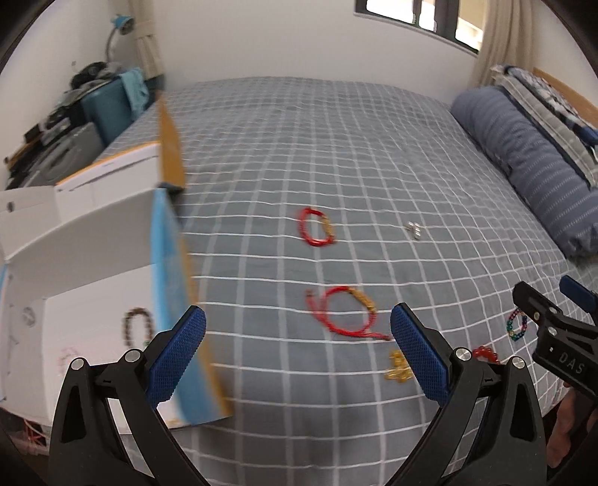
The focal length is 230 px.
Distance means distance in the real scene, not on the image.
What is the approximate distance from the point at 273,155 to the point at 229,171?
11.3 cm

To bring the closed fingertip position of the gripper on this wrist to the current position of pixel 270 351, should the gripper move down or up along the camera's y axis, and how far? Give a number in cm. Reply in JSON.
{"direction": "down", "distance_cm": 7.8}

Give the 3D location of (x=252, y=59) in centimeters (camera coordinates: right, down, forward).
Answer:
(-21.5, -88.7, 81.5)

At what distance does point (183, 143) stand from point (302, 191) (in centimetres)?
41.7

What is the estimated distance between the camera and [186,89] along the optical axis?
2.715 feet

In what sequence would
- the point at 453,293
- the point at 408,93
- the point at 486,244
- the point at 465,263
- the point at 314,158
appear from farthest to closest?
the point at 408,93 → the point at 314,158 → the point at 486,244 → the point at 465,263 → the point at 453,293

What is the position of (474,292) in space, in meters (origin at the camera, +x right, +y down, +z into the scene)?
(0.269, 0.072, 0.269)

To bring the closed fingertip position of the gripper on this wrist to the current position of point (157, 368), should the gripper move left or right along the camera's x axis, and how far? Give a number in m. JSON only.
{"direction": "left", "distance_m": 0.050}

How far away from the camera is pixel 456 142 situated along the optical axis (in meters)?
0.670

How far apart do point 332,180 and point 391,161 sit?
0.667 ft

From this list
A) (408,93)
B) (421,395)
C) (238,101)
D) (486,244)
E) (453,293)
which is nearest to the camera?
(421,395)

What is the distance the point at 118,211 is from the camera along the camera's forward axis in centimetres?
20.3

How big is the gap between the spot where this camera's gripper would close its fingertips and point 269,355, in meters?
0.126

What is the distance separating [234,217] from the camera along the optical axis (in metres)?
0.348

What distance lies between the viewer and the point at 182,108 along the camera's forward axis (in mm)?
742

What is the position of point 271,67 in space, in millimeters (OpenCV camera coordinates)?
(-127, -848, 853)

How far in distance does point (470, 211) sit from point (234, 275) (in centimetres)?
48.8

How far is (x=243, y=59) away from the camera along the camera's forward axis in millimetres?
810

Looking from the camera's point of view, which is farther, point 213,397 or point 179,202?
point 179,202

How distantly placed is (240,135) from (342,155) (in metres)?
0.290

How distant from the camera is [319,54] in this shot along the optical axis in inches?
31.28

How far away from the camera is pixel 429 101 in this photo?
2.758ft

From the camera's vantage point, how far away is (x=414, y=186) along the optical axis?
0.442 m

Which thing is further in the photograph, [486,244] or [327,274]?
[486,244]

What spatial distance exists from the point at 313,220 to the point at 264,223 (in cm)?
7.5

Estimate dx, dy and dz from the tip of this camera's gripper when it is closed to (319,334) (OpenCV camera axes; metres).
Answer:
(0.025, 0.064, 0.110)

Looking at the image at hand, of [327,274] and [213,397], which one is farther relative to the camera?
[327,274]
